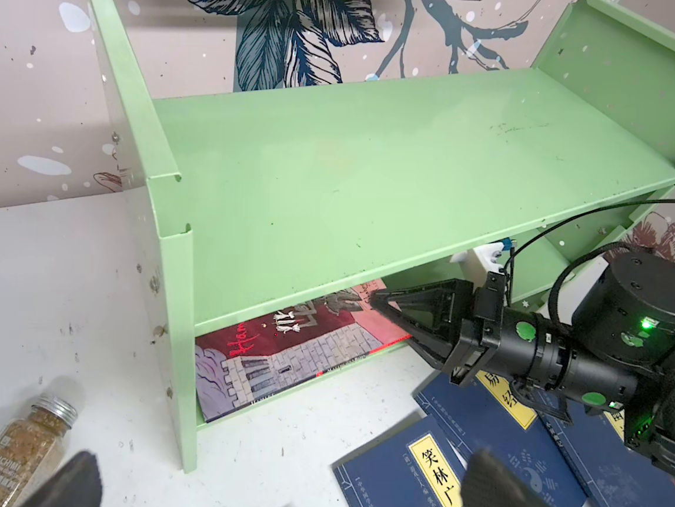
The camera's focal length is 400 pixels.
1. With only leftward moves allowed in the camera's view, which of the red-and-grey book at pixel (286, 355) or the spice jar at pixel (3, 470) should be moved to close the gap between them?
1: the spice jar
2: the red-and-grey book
2
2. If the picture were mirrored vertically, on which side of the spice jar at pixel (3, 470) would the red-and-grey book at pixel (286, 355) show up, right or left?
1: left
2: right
2
